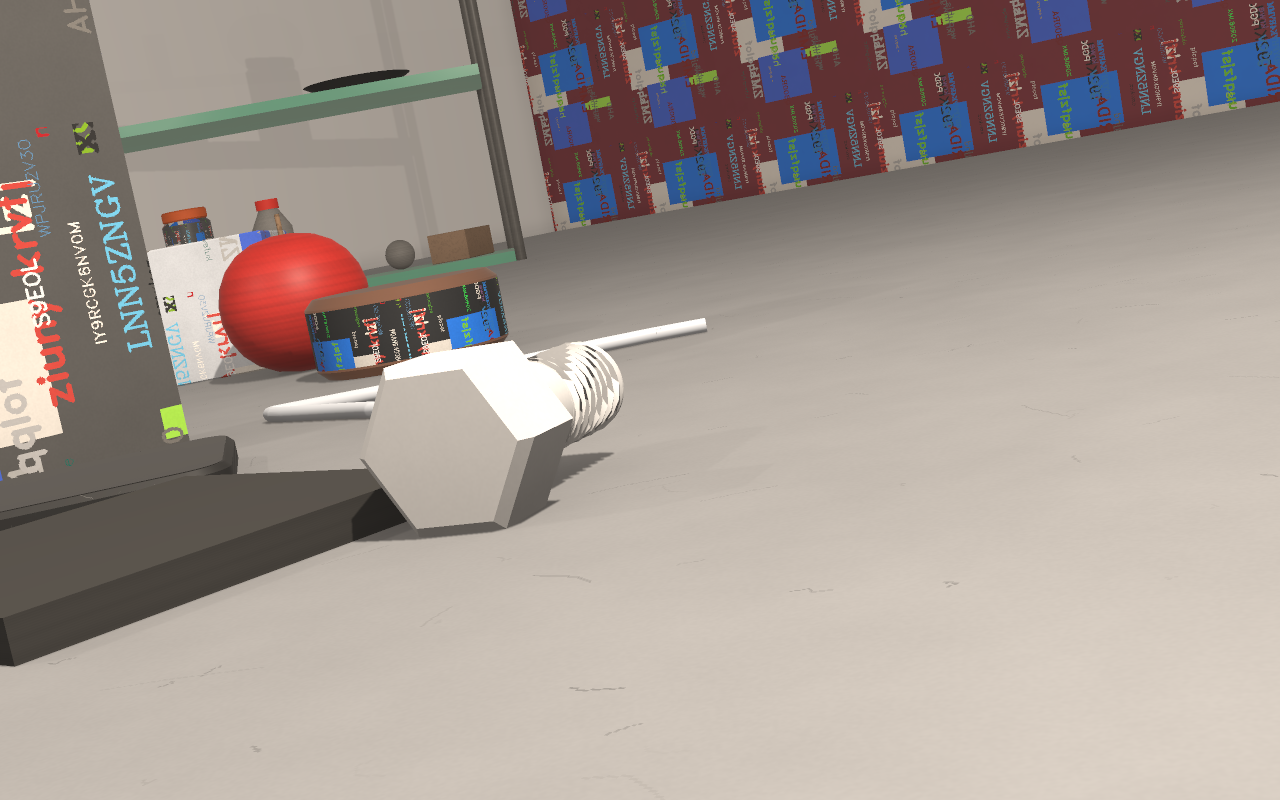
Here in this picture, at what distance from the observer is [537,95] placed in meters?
4.515

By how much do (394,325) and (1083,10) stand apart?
318.2 cm

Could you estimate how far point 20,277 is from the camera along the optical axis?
0.468 m

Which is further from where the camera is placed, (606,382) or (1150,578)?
(606,382)

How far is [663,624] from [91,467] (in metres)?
0.274

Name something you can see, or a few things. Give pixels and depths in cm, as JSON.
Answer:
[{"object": "tile", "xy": [171, 549], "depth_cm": 26.7}, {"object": "can", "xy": [404, 322], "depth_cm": 63.4}]

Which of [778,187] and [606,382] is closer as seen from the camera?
[606,382]

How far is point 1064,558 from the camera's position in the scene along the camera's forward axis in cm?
18.8

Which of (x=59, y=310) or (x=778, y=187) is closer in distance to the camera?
(x=59, y=310)

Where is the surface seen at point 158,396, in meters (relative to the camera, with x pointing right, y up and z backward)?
(-0.155, 0.001, -0.495)

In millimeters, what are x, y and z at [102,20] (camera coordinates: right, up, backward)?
(-1202, 849, -3448)

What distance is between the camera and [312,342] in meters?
0.661

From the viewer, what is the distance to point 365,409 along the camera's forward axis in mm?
484

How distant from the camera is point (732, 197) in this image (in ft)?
13.709

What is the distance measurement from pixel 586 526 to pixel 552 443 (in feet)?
0.069

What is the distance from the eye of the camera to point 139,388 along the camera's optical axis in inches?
19.35

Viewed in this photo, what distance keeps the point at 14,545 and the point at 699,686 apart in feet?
0.631

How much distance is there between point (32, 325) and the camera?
470mm
